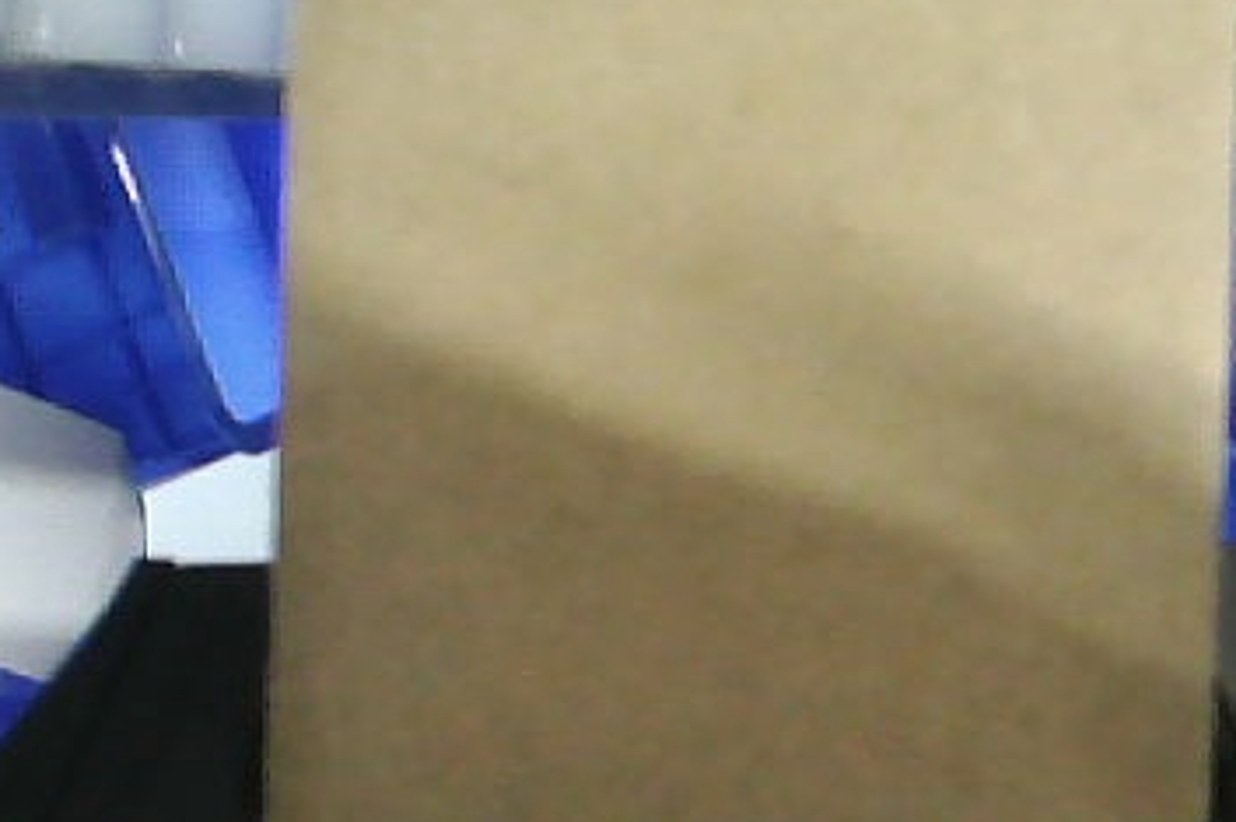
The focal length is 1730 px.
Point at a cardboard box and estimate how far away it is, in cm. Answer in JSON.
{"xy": [772, 222], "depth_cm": 9.0}
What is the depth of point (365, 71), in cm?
9.1
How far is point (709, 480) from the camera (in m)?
0.091
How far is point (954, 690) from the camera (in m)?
0.091
